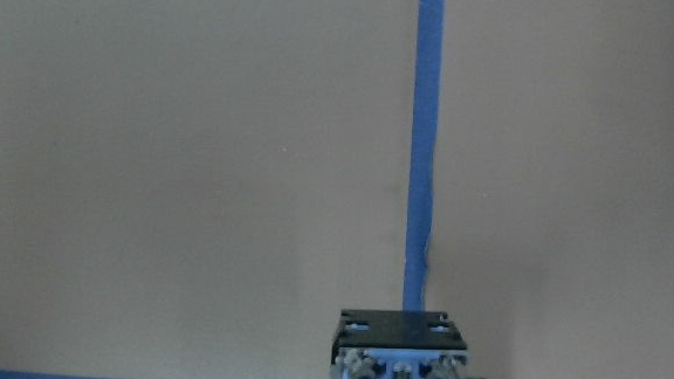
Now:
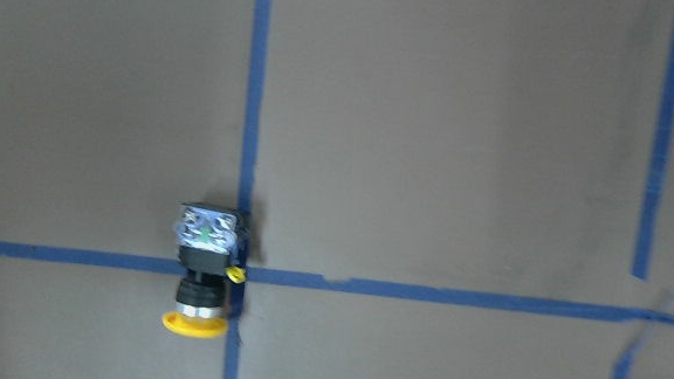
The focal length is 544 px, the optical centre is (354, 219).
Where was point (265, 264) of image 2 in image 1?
out of view
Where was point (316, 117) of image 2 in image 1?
[526, 165]
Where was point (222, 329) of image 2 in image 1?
out of view
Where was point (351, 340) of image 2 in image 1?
out of view
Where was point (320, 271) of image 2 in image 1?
out of view
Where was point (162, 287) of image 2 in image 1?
out of view
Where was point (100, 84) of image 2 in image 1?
[185, 134]
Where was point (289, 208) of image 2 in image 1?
[486, 310]
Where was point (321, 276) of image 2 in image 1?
out of view
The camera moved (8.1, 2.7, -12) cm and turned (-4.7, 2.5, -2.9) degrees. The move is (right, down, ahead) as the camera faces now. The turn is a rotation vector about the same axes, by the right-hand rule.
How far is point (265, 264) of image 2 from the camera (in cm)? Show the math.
Match in image 1: out of view, so can't triangulate
Depth ~ 34.3 cm
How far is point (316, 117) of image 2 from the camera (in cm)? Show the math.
Match in image 1: (526, 165)
Lens distortion: small
Without the rotation = (526, 165) rotated by (4.7, -2.5, 2.9) degrees = (506, 129)
Parallax in x = 506 - 316 = 190 px
Pixels from centre = 506 - 354 = 152 px
Depth = (focal length * move right - pixels from centre * move ahead) / parallax = (544 * 8.1 - 152 * (-12)) / 190 = (4406.4 - (-1824)) / 190 = 6230.4 / 190 = 32.8 cm
